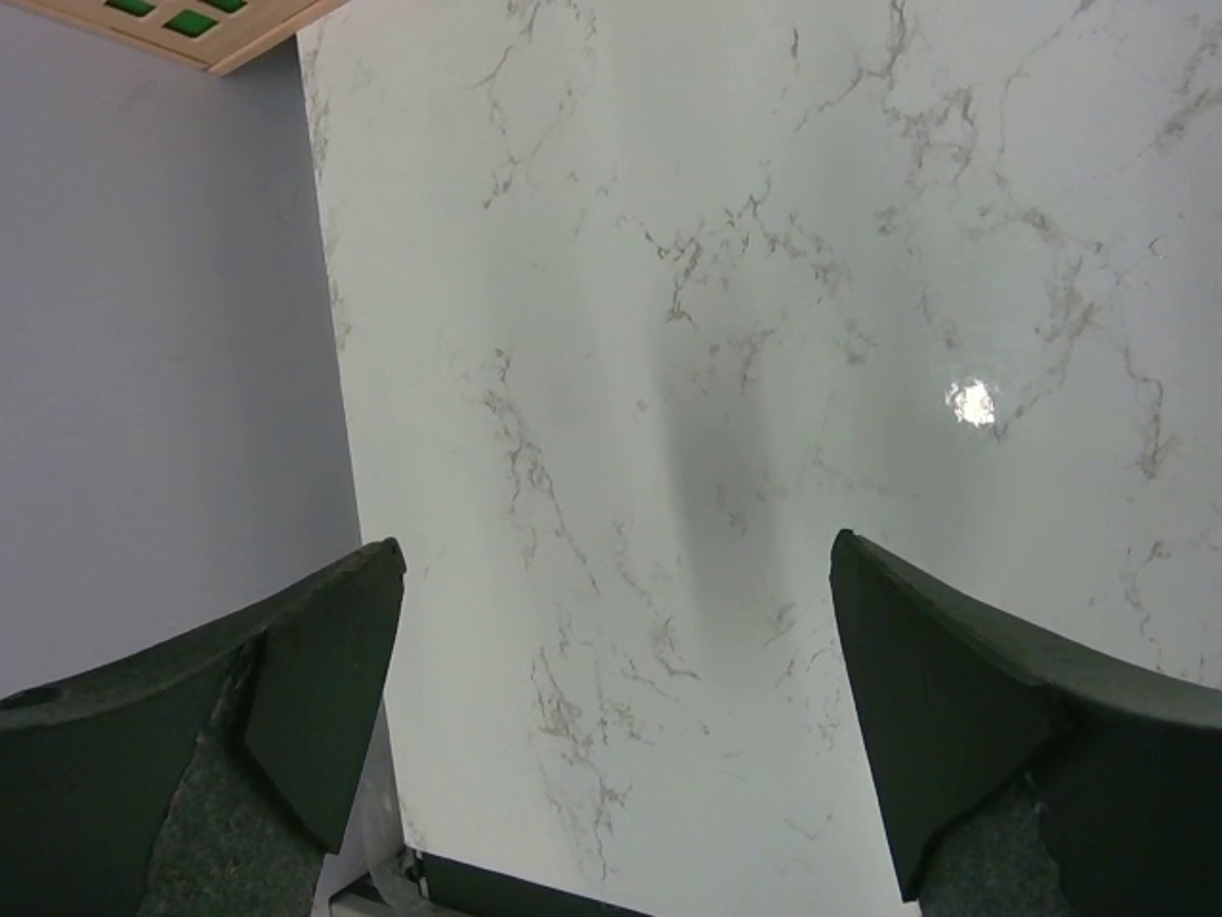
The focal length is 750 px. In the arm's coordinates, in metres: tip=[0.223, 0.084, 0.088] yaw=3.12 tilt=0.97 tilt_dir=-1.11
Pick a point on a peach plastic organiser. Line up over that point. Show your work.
Peach plastic organiser: at (214, 37)
Spot straight below the gripper: (769, 511)
Offset right in the picture ≈ -0.235 m
Offset up in the picture ≈ 0.187 m
Picture right, in the arm's axes = (cos(yaw), sin(yaw)) = (cos(3.12), sin(3.12)) = (-1.000, 0.022)
Picture up, in the arm's axes = (-sin(yaw), cos(yaw)) = (-0.022, -1.000)
Move = offset right * picture right + offset up * picture up = -0.235 * (-1.000, 0.022) + 0.187 * (-0.022, -1.000) = (0.231, -0.192) m
Goal = tip + move = (0.223, 0.084) + (0.231, -0.192) = (0.454, -0.108) m
Length of the move = sqrt(0.231^2 + (-0.192)^2) = 0.300 m
Lined up before moving (within 0.02 m)? 0.300 >= 0.02, so no
